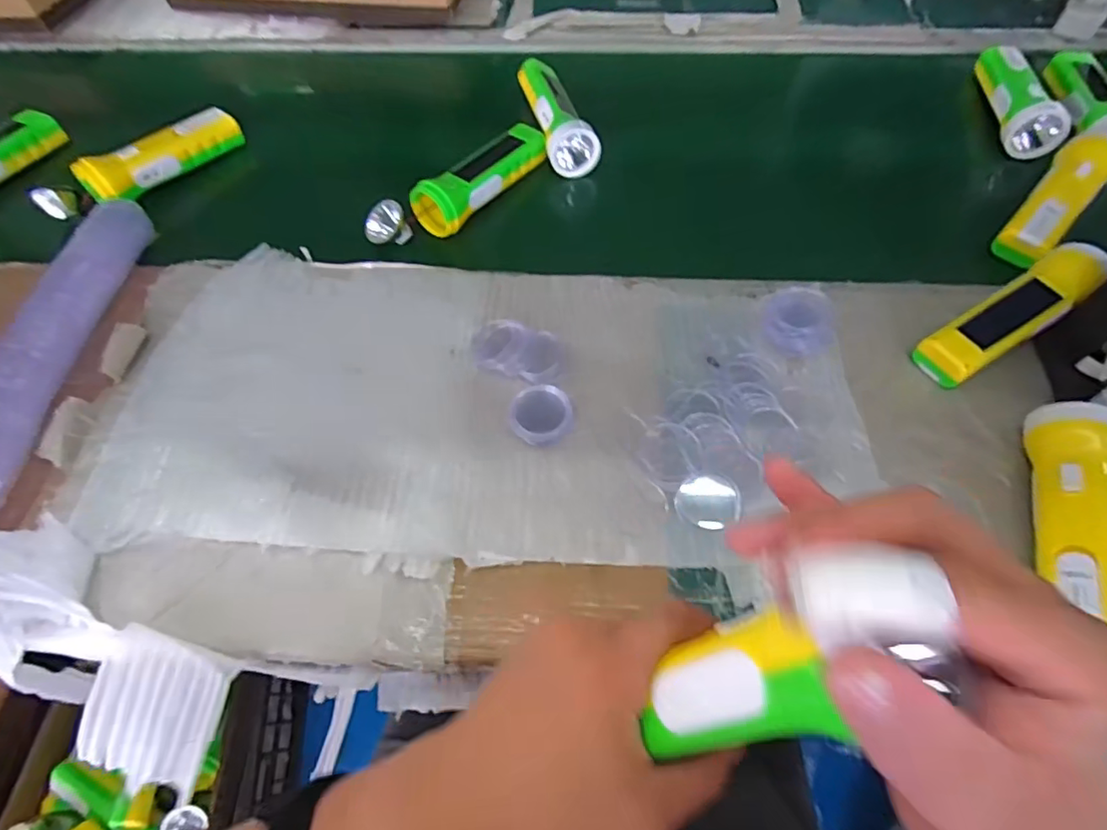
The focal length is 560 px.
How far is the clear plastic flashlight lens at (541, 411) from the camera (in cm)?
42.8
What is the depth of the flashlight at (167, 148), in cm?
59.2
